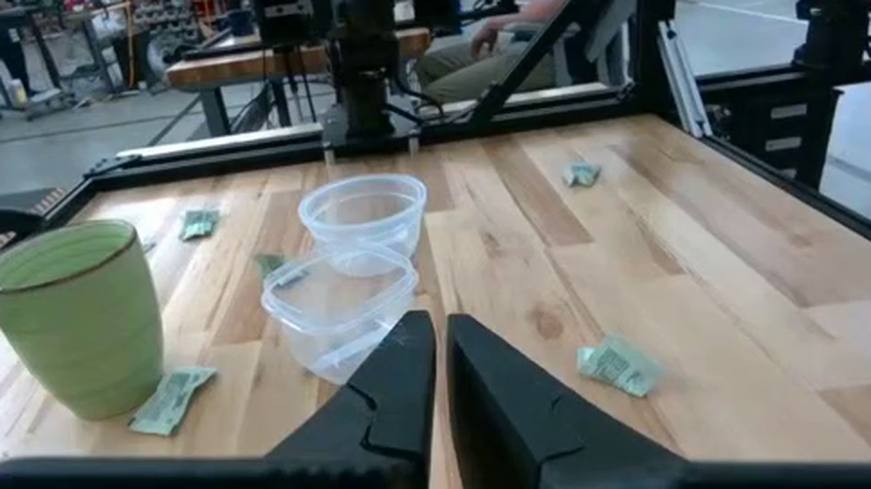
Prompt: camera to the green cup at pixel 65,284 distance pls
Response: ~323 millimetres

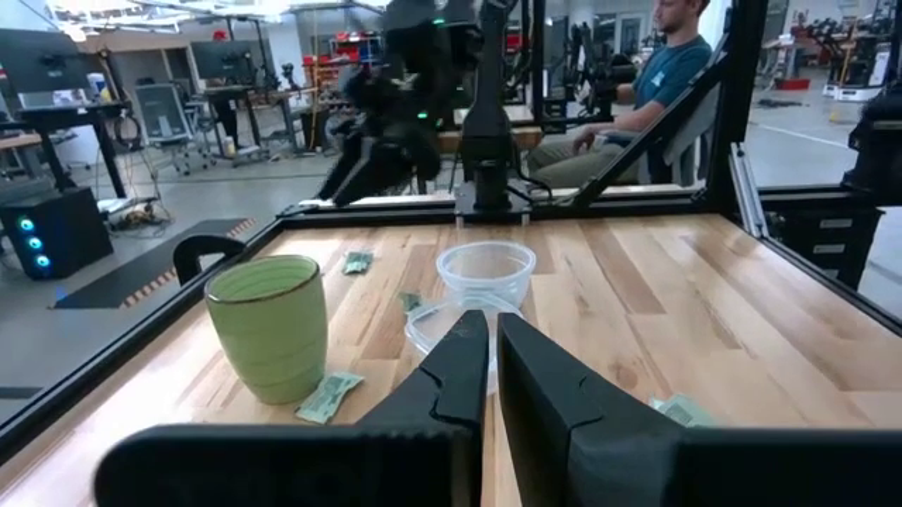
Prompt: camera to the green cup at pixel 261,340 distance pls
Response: ~351 millimetres

